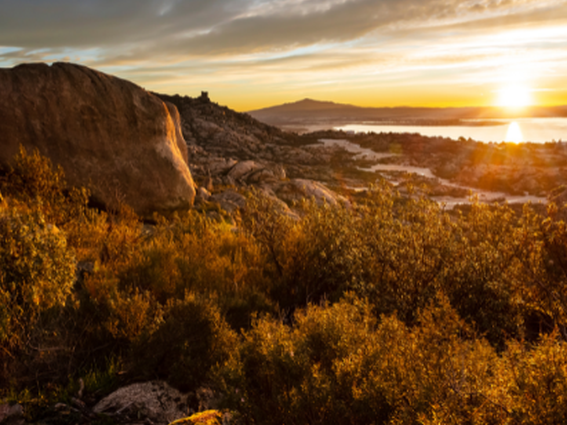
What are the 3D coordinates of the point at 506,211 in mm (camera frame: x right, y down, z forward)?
(3442, -15, 6366)

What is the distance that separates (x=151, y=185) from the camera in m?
13.0

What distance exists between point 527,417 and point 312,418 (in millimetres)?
1444

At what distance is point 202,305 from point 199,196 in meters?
10.2

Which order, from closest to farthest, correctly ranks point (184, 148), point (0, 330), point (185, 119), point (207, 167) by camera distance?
point (0, 330) → point (184, 148) → point (207, 167) → point (185, 119)

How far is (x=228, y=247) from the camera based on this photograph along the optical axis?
9.24 metres

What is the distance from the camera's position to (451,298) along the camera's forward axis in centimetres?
562

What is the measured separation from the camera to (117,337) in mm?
5555

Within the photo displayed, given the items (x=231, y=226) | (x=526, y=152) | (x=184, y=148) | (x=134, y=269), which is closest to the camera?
(x=134, y=269)

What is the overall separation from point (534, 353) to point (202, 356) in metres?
3.61

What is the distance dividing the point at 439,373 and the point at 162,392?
303 centimetres

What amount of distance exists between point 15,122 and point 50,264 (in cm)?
773

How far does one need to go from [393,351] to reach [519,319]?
2.78 metres

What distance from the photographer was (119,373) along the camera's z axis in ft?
16.6

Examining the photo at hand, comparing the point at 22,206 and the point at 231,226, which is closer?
the point at 22,206

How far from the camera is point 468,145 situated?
40583 millimetres

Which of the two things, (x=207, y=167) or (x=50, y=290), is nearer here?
(x=50, y=290)

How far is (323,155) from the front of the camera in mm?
42411

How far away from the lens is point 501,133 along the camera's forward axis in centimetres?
6542

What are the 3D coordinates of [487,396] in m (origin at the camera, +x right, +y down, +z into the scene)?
(1.13, 1.01, 2.35)

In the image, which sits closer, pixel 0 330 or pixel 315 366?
pixel 315 366

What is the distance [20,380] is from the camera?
478 centimetres

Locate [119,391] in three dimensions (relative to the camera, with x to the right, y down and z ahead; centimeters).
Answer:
(-171, 186, 472)
